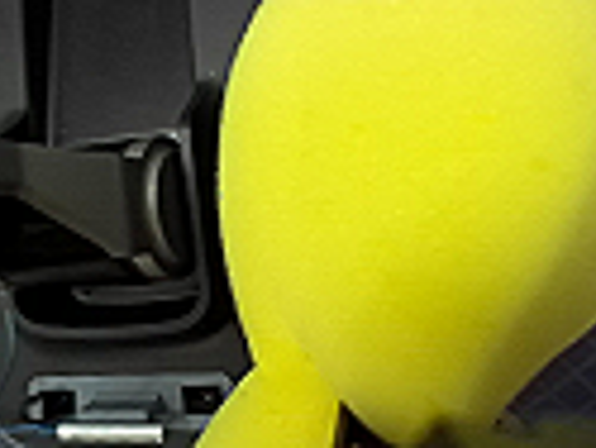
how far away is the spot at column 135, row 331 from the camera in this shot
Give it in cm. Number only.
38.6
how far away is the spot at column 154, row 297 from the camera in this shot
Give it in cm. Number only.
44.4
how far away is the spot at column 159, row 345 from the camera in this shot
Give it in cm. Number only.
40.9
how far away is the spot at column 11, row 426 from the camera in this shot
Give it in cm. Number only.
43.9
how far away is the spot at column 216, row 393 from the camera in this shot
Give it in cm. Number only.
39.5
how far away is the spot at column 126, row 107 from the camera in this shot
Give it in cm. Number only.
45.4
